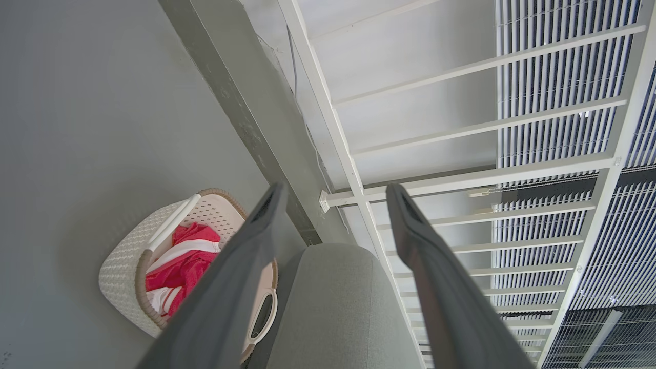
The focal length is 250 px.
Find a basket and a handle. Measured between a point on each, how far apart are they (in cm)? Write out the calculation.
Basket: at (210, 209), depth ≈ 48.6 cm
Handle: at (176, 217), depth ≈ 36.5 cm
Gap in the image plane ≈ 0.6 cm
Depth gap = 48.6 - 36.5 = 12.1 cm
Total distance = sqrt(gap in the image plane^2 + depth gap^2) = sqrt(0.6^2 + 12.1^2) = 12.1 cm
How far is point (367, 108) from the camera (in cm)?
101.9
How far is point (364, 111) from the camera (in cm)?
103.0
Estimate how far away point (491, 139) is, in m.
0.963
